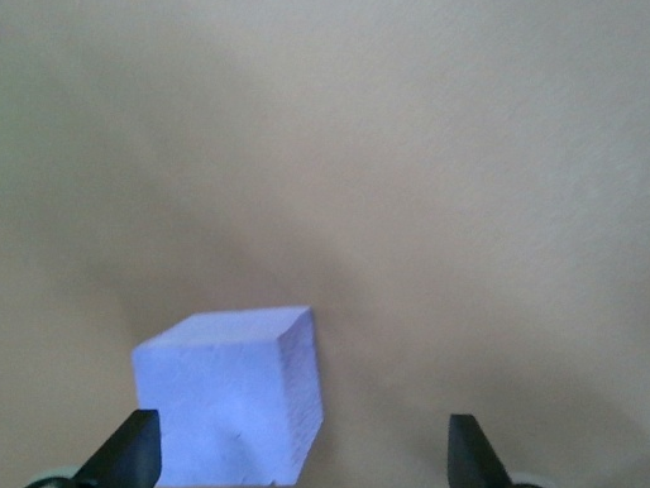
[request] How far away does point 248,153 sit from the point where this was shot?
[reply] That's 9.1 in.
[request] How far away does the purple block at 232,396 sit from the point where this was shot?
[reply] That's 7.4 in.
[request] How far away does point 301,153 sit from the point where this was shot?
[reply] That's 8.9 in.
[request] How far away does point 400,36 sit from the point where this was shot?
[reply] That's 8.3 in.
